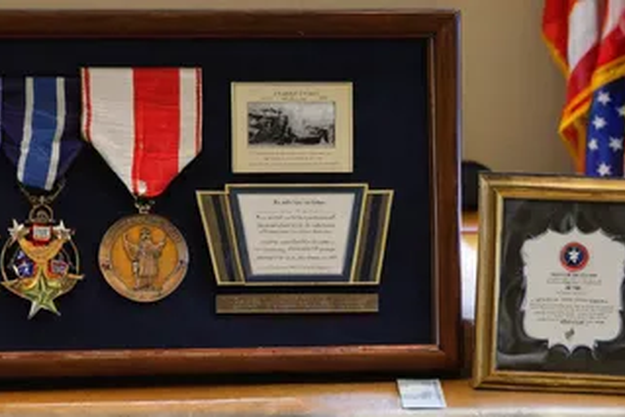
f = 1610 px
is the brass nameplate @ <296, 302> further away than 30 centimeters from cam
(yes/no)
Yes
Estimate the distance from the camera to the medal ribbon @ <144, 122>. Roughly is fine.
Approximately 62 centimeters
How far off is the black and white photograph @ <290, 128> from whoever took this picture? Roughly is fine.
Approximately 62 centimeters
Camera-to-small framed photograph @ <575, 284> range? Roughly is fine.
Approximately 61 centimeters
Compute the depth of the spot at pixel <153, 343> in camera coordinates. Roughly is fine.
Approximately 61 centimeters
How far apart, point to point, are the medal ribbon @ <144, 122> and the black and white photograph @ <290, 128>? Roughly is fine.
Approximately 6 centimeters
